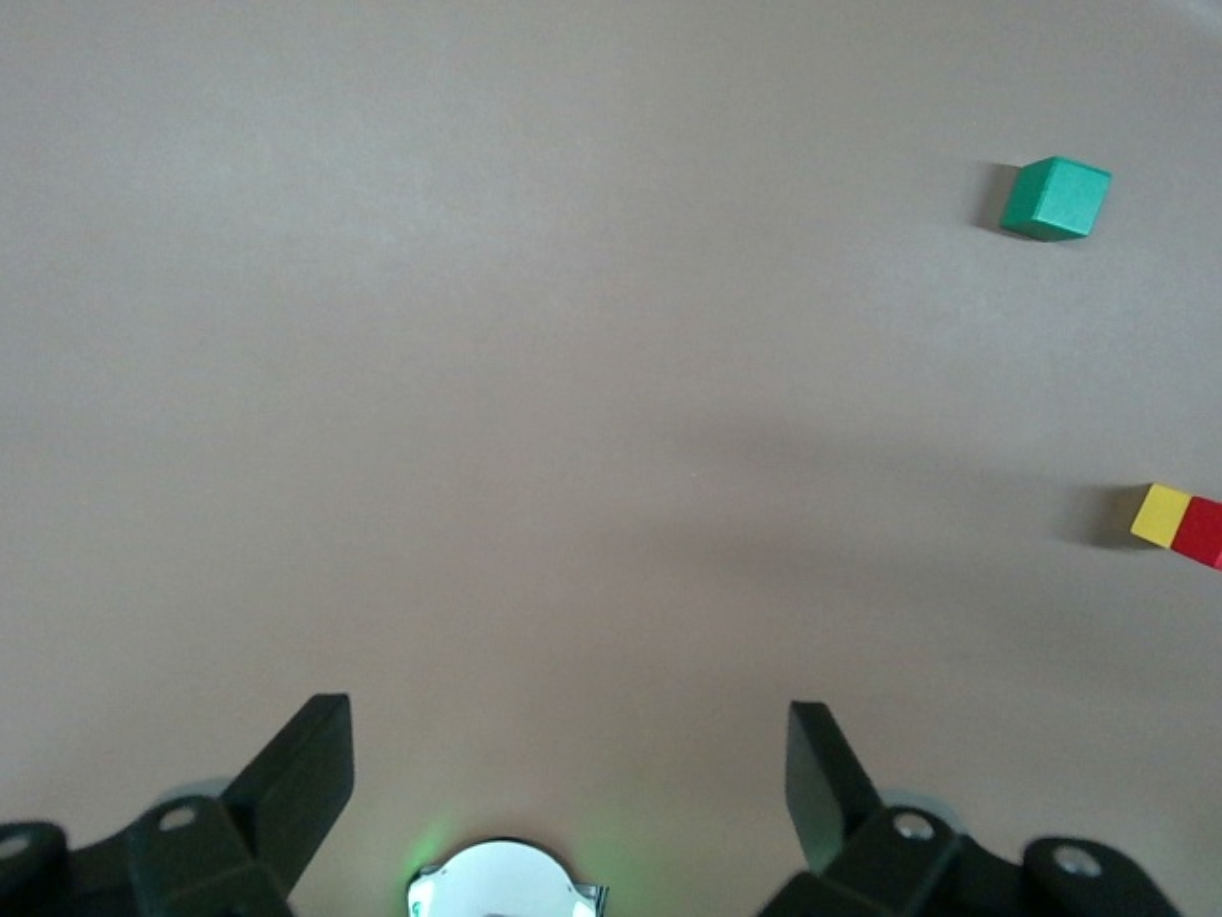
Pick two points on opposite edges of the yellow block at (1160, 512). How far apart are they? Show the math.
True size ≈ 5.0 cm
Edge pixels: (1148, 541), (1171, 489)
Size in pixels = √((1171 − 1148)² + (541 − 489)²) = 57 px
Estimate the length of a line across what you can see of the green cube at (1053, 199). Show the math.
True size ≈ 6.4 cm
Edge pixels: (1015, 186), (1096, 214)
Size in pixels = √((1096 − 1015)² + (214 − 186)²) = 86 px
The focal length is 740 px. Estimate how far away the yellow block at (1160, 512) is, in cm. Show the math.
Depth = focal length × true size ÷ size in pixels = 740 × 5.0 ÷ 57 = 64.9 cm
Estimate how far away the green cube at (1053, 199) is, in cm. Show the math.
Depth = focal length × true size ÷ size in pixels = 740 × 6.4 ÷ 86 = 55.1 cm
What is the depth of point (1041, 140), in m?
0.60
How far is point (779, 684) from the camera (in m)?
0.70
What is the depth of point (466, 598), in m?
0.68
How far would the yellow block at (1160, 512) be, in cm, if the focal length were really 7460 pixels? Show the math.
Depth = focal length × true size ÷ size in pixels = 7460 × 5.0 ÷ 57 = 654.4 cm
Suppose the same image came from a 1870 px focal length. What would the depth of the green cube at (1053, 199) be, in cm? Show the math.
Depth = focal length × true size ÷ size in pixels = 1870 × 6.4 ÷ 86 = 139.2 cm
